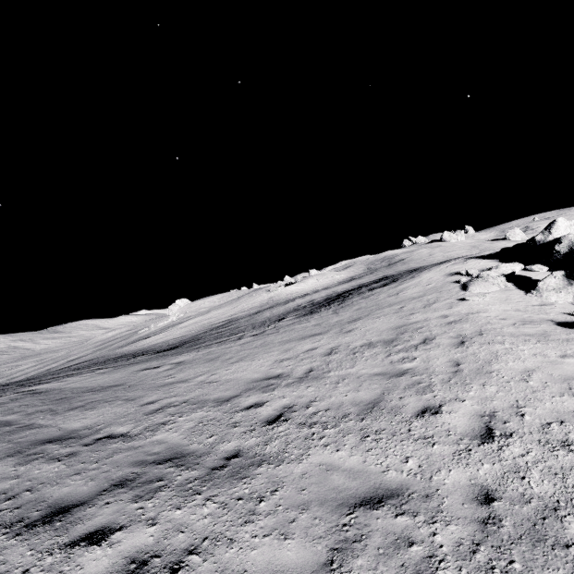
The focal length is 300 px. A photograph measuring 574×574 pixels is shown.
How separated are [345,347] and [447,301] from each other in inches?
225

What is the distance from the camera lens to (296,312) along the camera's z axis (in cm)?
2303

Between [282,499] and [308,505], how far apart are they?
1.35 feet

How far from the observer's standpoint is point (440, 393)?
640 centimetres

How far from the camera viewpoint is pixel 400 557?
3208 millimetres

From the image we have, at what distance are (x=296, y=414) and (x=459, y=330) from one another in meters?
6.29

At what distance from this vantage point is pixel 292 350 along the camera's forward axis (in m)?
11.8

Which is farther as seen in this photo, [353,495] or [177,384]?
[177,384]

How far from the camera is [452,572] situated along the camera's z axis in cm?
298

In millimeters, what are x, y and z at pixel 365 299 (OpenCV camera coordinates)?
(4996, 810, 18832)

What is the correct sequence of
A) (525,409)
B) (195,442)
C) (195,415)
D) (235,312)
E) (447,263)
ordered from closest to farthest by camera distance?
(525,409) < (195,442) < (195,415) < (447,263) < (235,312)

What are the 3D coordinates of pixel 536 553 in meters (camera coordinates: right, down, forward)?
(2.59, 2.77, 3.06)

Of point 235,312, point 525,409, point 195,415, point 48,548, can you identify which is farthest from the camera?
point 235,312

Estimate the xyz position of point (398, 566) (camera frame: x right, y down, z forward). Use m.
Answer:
(1.19, 2.97, 3.12)

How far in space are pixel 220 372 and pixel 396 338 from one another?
661 cm

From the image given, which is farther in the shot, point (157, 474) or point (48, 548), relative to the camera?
point (157, 474)

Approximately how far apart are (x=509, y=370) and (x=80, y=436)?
10.8 meters

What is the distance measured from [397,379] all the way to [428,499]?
3.69 m

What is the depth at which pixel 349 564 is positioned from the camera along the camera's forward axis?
321 centimetres

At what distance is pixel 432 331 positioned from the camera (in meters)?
10.2

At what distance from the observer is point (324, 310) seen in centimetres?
1959

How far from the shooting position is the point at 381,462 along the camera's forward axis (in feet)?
15.8

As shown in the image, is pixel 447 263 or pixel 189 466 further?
pixel 447 263
